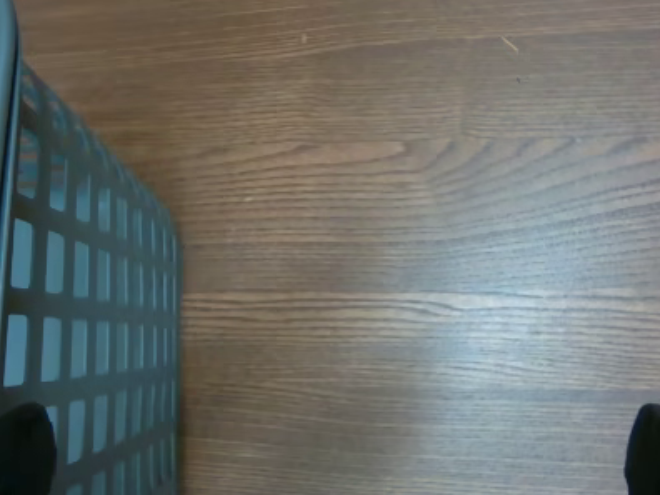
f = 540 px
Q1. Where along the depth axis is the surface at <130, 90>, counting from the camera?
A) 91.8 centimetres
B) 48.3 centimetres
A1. B)

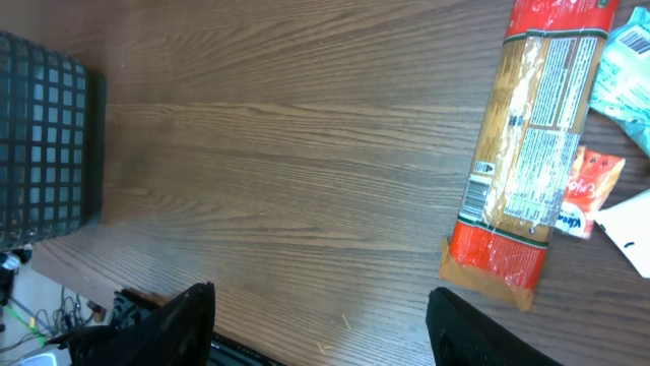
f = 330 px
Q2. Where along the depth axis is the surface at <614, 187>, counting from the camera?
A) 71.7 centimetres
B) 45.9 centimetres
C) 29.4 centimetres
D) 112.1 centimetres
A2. C)

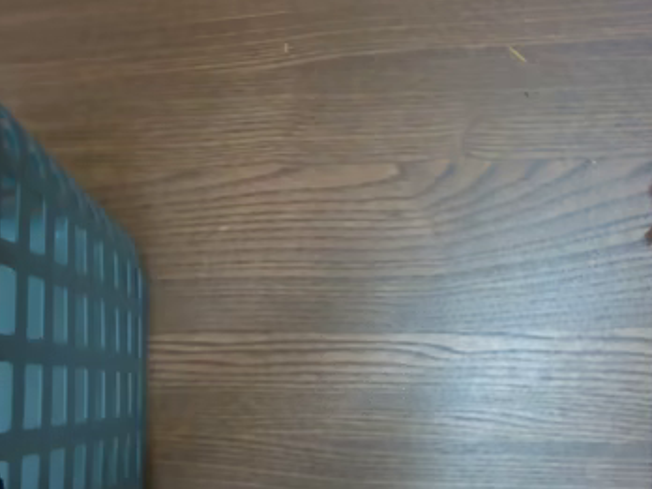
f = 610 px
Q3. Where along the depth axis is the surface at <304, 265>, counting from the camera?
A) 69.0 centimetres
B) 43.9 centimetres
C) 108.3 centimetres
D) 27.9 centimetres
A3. B)

